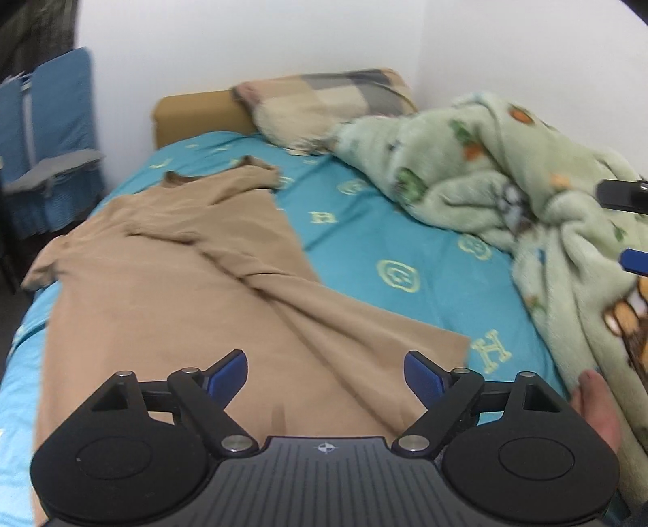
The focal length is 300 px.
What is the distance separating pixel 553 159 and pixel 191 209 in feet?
1.947

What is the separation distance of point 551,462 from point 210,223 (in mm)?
428

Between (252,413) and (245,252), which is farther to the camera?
(245,252)

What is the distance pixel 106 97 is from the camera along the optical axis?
82.4 cm

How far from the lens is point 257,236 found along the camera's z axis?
0.376 meters

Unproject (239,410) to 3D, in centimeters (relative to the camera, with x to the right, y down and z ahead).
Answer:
(-6.6, 9.8, 20.8)

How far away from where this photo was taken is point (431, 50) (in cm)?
94.8

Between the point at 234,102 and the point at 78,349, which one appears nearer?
the point at 78,349

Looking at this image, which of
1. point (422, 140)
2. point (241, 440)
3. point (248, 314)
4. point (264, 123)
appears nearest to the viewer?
point (241, 440)

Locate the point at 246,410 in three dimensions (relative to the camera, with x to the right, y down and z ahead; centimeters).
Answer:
(-6.1, 9.7, 20.9)

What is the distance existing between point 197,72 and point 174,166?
23.31 inches

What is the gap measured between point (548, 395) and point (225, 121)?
1142 millimetres

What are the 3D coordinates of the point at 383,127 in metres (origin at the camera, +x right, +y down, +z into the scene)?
(0.127, -0.348, 0.609)

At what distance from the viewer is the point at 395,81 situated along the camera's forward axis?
987 mm

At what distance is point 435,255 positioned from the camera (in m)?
0.457

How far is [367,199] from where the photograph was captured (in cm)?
60.6

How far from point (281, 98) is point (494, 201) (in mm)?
750

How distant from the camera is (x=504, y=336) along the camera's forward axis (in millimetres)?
325

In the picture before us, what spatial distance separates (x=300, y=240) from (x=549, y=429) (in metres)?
0.399

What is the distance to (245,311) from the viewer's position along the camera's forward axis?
29.3 cm

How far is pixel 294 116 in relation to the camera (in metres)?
0.839

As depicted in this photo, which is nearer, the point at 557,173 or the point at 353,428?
the point at 353,428

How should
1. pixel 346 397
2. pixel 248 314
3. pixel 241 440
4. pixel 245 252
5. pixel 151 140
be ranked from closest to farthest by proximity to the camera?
pixel 241 440, pixel 346 397, pixel 248 314, pixel 245 252, pixel 151 140
